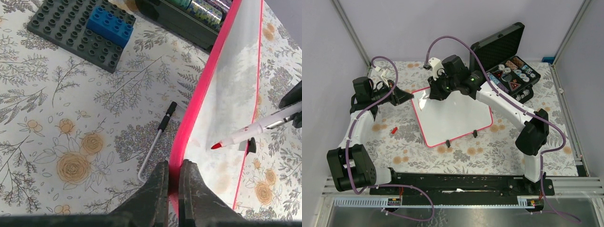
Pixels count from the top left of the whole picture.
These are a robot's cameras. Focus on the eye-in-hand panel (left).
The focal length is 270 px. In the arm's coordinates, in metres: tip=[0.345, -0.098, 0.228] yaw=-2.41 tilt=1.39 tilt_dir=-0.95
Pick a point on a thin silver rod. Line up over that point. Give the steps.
Thin silver rod: pixel (155, 141)
Going straight down, the gripper lands at: (87, 226)
Gap right in the image ≈ 0.078 m
Gap up in the image ≈ 0.127 m
Image right, in the arm's axes = (cos(yaw), sin(yaw)) = (cos(-2.41), sin(-2.41)) = (-0.744, -0.668)
Image up, in the arm's axes = (-sin(yaw), cos(yaw)) = (0.668, -0.744)
Move = gap right × image right + gap up × image up = 0.078 × (-0.744, -0.668) + 0.127 × (0.668, -0.744) = (0.027, -0.147) m
Goal = tip + move = (0.345, -0.098) + (0.027, -0.147) = (0.372, -0.245) m
Length of the move = √(0.027² + (-0.147)²) = 0.149 m
Lined up before the move (within 0.02 m)? 0.149 ≥ 0.02, so no
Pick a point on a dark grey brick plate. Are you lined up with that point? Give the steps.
Dark grey brick plate: pixel (80, 24)
Going straight down, the gripper lands at: (87, 226)
Gap right in the image ≈ -0.061 m
Gap up in the image ≈ 0.283 m
Image right, in the arm's axes = (cos(yaw), sin(yaw)) = (cos(-2.41), sin(-2.41)) = (-0.744, -0.668)
Image up, in the arm's axes = (-sin(yaw), cos(yaw)) = (0.668, -0.744)
Move = gap right × image right + gap up × image up = -0.061 × (-0.744, -0.668) + 0.283 × (0.668, -0.744) = (0.234, -0.170) m
Goal = tip + move = (0.345, -0.098) + (0.234, -0.170) = (0.579, -0.268) m
Length of the move = √(0.234² + (-0.170)²) = 0.289 m
Lined up (within 0.02 m)? 0.289 ≥ 0.02, so no
